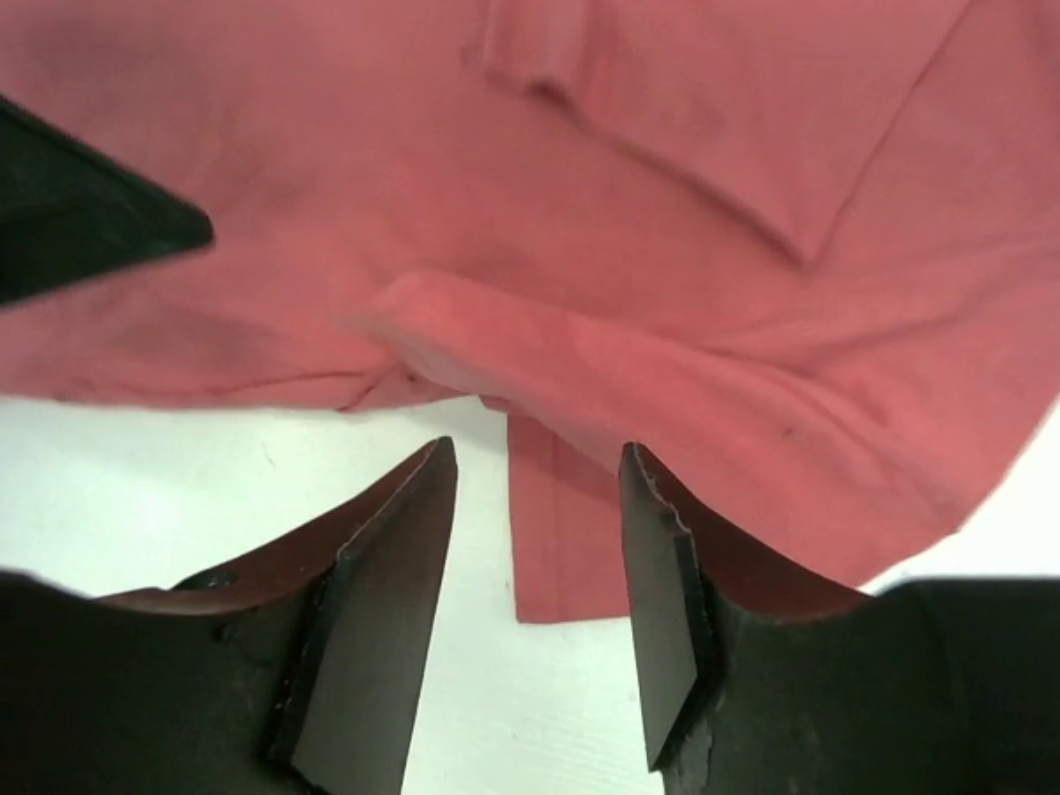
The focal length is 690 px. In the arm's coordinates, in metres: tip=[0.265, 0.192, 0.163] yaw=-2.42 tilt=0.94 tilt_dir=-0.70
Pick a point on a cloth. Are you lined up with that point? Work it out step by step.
Cloth: at (771, 216)
Going straight down, the gripper lands at: (616, 434)
Gap right in the picture ≈ 0.059 m
Gap up in the picture ≈ 0.082 m
Picture right, in the arm's axes = (cos(yaw), sin(yaw)) = (cos(-2.42), sin(-2.42)) = (-0.751, -0.661)
Picture up, in the arm's axes = (-sin(yaw), cos(yaw)) = (0.661, -0.751)
Move = gap right × picture right + gap up × picture up = 0.059 × (-0.751, -0.661) + 0.082 × (0.661, -0.751) = (0.010, -0.101) m
Goal = tip + move = (0.265, 0.192) + (0.010, -0.101) = (0.275, 0.091) m
Distance to move = √(0.010² + (-0.101)²) = 0.101 m
Lined up (within 0.02 m)? 0.101 ≥ 0.02, so no
